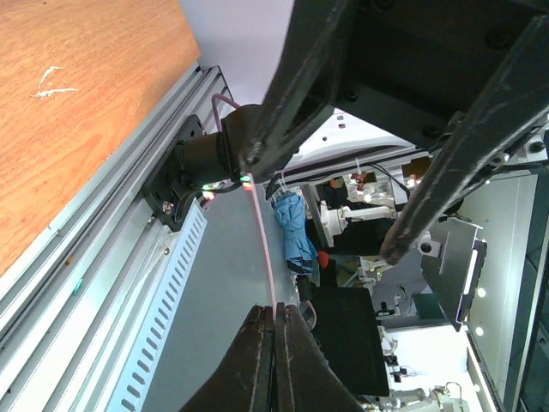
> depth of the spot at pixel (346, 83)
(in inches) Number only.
5.9
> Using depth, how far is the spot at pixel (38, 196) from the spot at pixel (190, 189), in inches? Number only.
7.9
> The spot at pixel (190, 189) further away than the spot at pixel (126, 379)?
Yes
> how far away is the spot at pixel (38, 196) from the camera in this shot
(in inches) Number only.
9.6
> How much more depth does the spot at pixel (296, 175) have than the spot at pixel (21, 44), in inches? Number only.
23.1
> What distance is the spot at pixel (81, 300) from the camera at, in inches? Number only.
10.3
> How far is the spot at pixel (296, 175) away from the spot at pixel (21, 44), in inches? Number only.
25.3
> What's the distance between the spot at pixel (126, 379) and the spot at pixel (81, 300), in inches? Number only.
3.2
